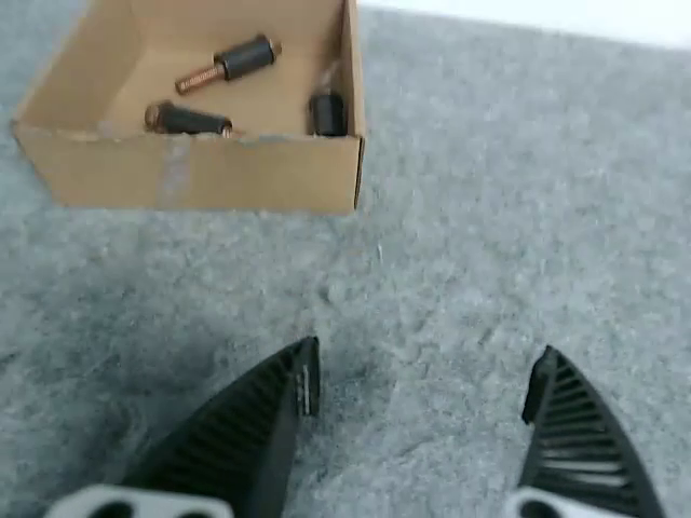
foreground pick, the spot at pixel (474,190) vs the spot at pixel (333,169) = The spot at pixel (333,169)
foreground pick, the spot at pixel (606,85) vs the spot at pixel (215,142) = The spot at pixel (215,142)
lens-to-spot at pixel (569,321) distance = 22.0 centimetres
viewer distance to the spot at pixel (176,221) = 23.9 centimetres
